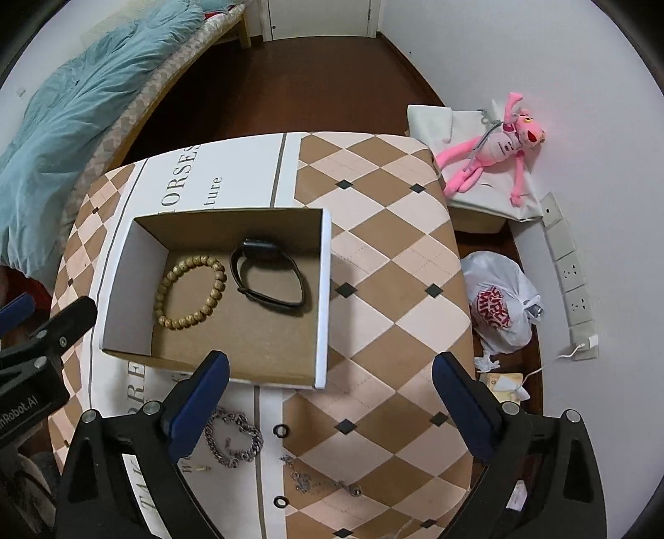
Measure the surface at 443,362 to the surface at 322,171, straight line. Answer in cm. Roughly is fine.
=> 24 centimetres
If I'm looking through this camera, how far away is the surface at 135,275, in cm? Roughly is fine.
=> 18 centimetres
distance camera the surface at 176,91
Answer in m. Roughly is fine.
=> 1.08 metres
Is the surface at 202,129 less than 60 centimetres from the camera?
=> no
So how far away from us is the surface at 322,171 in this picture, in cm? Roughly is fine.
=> 27 centimetres
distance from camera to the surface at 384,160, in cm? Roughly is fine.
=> 28 centimetres
